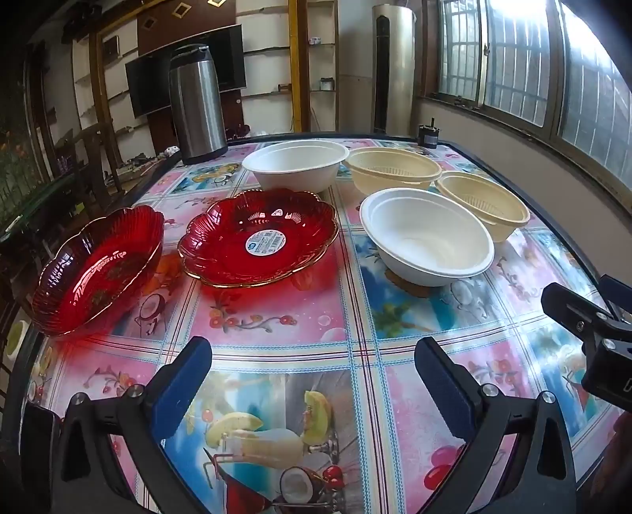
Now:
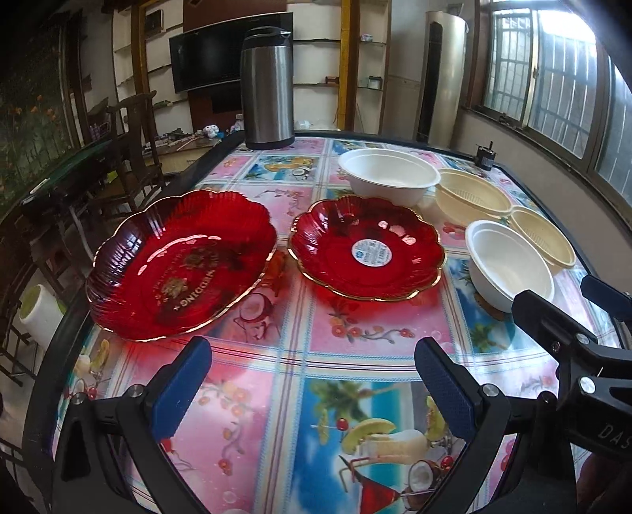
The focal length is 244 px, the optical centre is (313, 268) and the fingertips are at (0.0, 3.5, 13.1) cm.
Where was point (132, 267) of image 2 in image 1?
[69, 284]
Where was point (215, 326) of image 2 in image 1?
[119, 326]
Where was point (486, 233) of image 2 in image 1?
[399, 202]
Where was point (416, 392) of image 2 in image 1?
[290, 385]
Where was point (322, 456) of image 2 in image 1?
[188, 446]
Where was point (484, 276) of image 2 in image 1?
[380, 247]
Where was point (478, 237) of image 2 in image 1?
[385, 206]
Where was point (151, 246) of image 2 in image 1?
[85, 264]
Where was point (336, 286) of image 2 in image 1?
[220, 279]
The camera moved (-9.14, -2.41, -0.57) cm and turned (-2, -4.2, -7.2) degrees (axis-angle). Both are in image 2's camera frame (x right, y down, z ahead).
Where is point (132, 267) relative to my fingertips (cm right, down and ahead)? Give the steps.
Same point in image 1: (69, 284)
Lens distortion: too large to triangulate
Estimated depth ~ 22.2 cm
Right of the camera ~ -20.7 cm
Down from the camera ~ -0.1 cm
From the fingertips = (right, down, depth) - fingertips = (-20.7, -0.1, 22.2) - (0.0, 3.5, 13.1) = (-20.7, -3.6, 9.1) cm
Between the fingers? no
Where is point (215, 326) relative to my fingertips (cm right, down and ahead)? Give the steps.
Same point in image 1: (119, 326)
Lens distortion: too large to triangulate
Estimated depth ~ 19.5 cm
Right of the camera ~ -8.5 cm
Down from the camera ~ 5.1 cm
From the fingertips = (right, down, depth) - fingertips = (-8.5, 5.1, 19.5) - (0.0, 3.5, 13.1) = (-8.5, 1.6, 6.4) cm
Between the fingers? no
